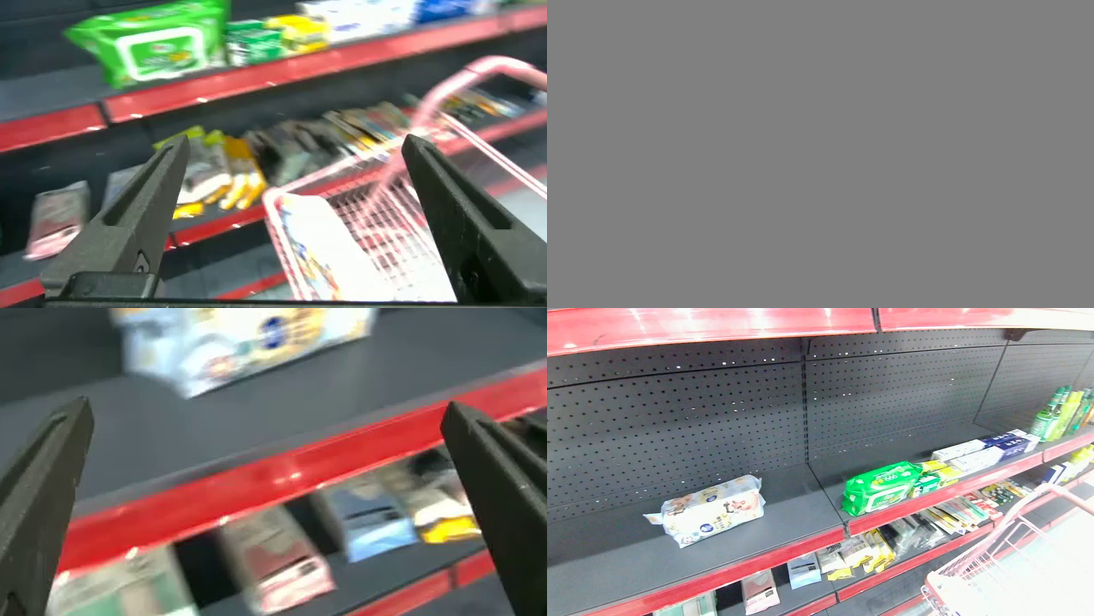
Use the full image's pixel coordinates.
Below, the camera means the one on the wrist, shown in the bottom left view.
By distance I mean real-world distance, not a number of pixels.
The segment joining the spot at x=78, y=383 and the spot at x=64, y=326 has a length of 4.2 in.
The scene depth at the spot at x=78, y=383 is 16.0 in.
Comparing the spot at x=225, y=385 and the spot at x=265, y=607, the more distant object is the spot at x=265, y=607.
The distance from the camera to the spot at x=64, y=326 is 18.4 in.
Measured from the camera, the spot at x=42, y=450 is 4.1 in away.
